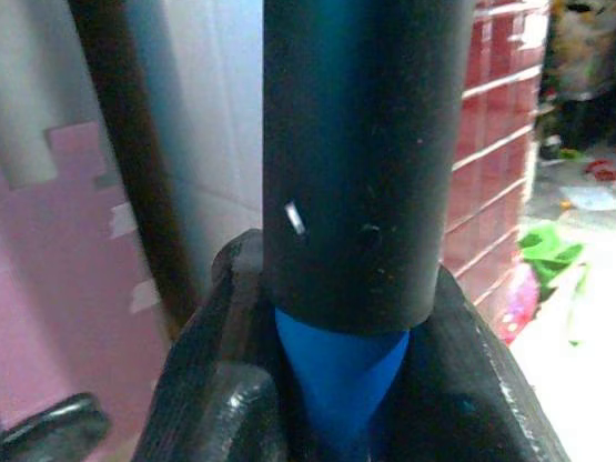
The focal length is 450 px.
depth check: point <504, 272> vs point <517, 120>, which is farther -> Point <504, 272>
What's the camera depth reading for point <382, 434>? A rough figure will do. -> About 7 cm
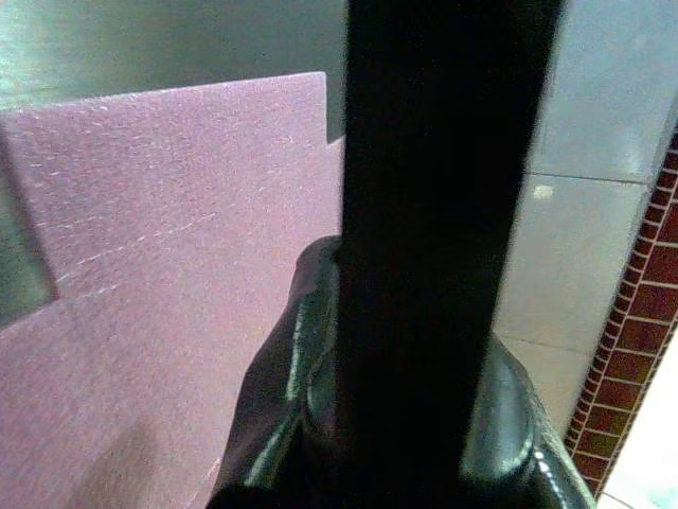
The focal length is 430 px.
depth check: point <515, 339> vs point <35, 374>, which is farther -> Point <515, 339>
What's the camera depth reading for point <18, 473>? A rough figure will do. -> About 9 cm
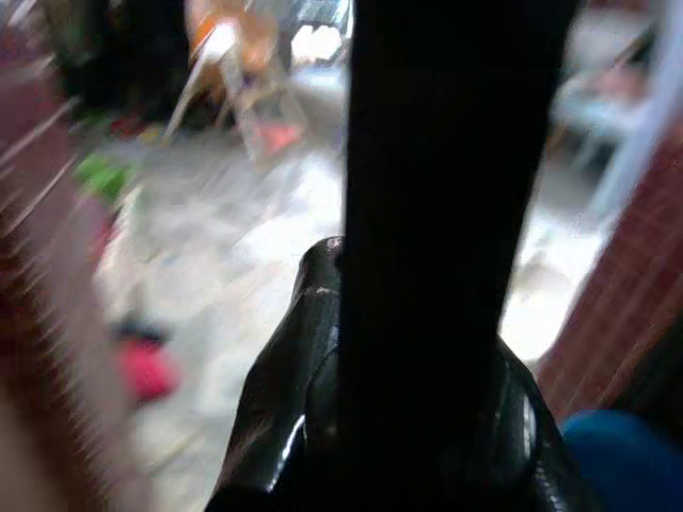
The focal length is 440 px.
depth check: point <614, 371> vs point <531, 82>, which is farther -> Point <614, 371>
What's the camera depth reading for point <648, 329>? A rough figure will do. -> About 75 cm
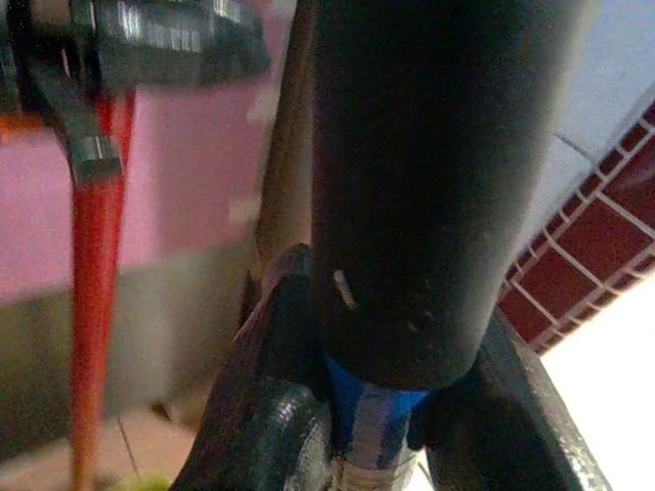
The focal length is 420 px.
depth check: point <573, 246> vs point <444, 352>, which is farther -> Point <573, 246>
What's the camera depth reading for point <138, 205>? A rough figure will do. -> About 40 cm
